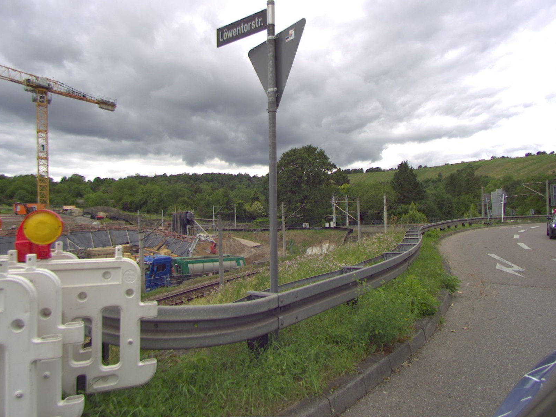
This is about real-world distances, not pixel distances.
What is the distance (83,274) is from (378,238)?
40.3 m

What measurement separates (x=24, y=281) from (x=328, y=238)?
45.5 metres

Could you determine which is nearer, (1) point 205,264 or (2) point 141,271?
(2) point 141,271

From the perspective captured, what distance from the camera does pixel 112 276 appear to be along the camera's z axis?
126ft

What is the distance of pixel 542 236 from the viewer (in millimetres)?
19703

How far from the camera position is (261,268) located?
1303 inches

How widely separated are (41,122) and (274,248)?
50996mm

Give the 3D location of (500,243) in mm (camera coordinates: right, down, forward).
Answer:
(9754, 1479, 15783)

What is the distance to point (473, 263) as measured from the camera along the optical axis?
998cm

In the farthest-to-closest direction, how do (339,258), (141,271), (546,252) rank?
(141,271)
(546,252)
(339,258)

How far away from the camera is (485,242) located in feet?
53.0

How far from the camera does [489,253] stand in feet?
39.8

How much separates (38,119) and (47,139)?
444 cm

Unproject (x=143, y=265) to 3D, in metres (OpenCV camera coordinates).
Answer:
(-10.18, 4.16, 25.63)

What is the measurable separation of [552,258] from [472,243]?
496 cm

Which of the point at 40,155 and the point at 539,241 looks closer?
the point at 539,241

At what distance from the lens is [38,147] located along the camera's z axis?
6282cm

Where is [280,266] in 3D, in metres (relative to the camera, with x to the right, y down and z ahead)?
(0.17, 5.49, 33.91)

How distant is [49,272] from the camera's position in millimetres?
41862

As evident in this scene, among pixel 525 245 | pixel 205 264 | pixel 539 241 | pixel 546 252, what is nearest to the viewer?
pixel 546 252

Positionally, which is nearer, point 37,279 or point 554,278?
point 554,278

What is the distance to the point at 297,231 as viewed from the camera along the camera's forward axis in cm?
6718

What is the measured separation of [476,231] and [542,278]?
17.2 metres
